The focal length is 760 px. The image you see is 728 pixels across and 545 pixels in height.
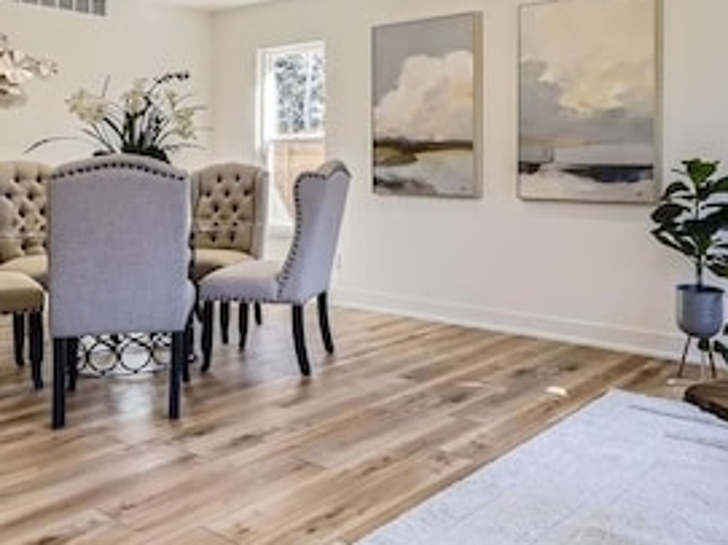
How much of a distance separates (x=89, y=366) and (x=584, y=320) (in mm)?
2754

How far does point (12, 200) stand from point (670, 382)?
3733mm

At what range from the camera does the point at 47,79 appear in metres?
5.62

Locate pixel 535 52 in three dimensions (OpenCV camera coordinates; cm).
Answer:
(106, -136, 450)

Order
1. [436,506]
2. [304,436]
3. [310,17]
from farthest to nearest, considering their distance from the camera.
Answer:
[310,17] → [304,436] → [436,506]

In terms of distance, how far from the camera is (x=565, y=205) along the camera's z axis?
455 cm

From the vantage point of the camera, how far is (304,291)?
398cm

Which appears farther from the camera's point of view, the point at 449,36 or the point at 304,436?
the point at 449,36

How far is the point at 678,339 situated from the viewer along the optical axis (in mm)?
4134

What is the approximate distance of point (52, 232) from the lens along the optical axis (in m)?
3.13

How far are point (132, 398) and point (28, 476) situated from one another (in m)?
0.88

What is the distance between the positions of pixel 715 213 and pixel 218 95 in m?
4.43

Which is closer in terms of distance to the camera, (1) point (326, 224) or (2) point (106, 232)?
(2) point (106, 232)

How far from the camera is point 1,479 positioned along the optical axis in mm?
2779

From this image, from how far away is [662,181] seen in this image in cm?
410

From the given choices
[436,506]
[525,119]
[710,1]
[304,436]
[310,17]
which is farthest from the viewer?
[310,17]

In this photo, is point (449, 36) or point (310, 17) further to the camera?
point (310, 17)

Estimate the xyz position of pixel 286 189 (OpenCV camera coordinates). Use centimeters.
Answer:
(-62, -71, 635)

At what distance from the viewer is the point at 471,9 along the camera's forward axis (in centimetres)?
482

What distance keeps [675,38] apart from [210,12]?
4.13m

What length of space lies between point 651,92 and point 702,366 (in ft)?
4.91

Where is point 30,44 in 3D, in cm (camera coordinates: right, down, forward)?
(-236, -166, 551)

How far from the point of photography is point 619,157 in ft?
13.9
